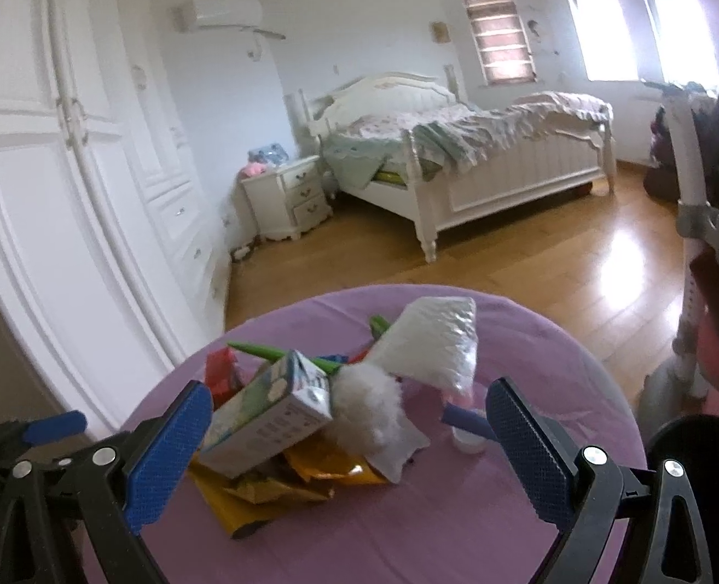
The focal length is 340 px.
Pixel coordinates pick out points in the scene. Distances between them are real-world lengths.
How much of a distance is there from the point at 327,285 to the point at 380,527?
1.701m

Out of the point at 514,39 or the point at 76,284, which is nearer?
the point at 76,284

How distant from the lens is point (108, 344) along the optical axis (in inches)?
21.84

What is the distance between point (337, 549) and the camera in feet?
0.635

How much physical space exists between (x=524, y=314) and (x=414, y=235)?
1839 mm

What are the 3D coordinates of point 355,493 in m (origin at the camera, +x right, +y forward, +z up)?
(-0.001, 0.234, -0.159)

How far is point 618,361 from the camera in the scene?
2.898ft

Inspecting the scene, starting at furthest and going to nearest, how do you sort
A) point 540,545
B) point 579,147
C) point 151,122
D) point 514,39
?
point 514,39
point 579,147
point 151,122
point 540,545

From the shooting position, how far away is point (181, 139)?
1.873 metres

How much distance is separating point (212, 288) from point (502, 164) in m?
1.716

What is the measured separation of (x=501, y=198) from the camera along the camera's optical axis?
71.69 inches

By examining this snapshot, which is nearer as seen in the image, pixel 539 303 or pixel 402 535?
pixel 402 535

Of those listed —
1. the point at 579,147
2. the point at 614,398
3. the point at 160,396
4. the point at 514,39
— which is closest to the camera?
the point at 614,398

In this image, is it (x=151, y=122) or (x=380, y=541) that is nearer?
(x=380, y=541)

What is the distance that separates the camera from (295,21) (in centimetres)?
267.6

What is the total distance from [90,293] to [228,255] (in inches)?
82.02

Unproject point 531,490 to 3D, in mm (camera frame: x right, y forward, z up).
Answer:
(47, 72, -54)

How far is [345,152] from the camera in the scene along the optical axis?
270.5 cm

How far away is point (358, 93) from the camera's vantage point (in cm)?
314.7

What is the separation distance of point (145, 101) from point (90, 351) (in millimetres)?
1349

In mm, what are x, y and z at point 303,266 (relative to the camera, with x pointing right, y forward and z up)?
(-368, 2207, 168)

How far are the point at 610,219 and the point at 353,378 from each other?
7.542 feet

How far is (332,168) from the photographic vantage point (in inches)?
120.90
